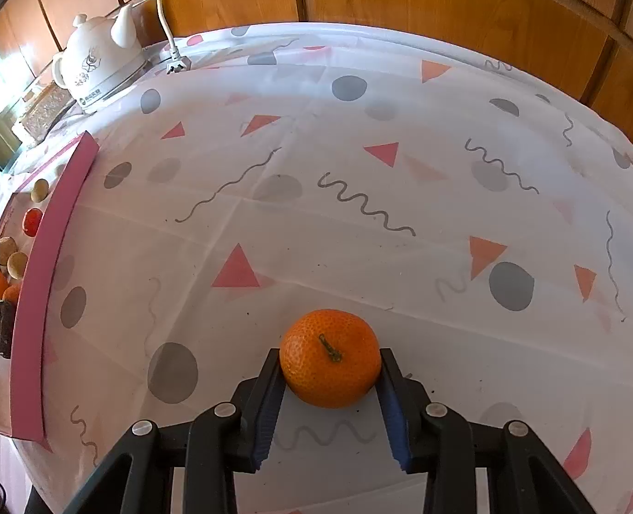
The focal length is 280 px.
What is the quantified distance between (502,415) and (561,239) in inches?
5.03

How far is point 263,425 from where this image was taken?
7.0 cm

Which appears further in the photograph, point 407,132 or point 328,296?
point 407,132

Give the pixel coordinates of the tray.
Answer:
(45, 281)

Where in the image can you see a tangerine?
(330, 357)

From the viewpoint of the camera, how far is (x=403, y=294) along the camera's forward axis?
0.14 metres

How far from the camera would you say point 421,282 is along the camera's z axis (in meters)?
0.14

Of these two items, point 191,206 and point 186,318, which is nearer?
point 186,318

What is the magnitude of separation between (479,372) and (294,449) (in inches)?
3.69

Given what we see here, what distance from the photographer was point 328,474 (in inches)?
3.73

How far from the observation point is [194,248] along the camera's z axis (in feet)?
0.52

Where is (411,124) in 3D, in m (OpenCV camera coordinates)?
(0.073, -0.106, 0.199)

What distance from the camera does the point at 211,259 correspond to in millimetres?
153

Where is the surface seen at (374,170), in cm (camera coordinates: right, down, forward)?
(3.7, -5.8, 17.8)

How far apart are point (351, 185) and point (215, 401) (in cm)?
14.4

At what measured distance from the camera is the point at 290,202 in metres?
0.17

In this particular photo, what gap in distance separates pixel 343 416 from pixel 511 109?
10.39 inches

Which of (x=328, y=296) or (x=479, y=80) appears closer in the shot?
(x=328, y=296)

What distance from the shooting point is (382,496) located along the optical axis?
0.09m
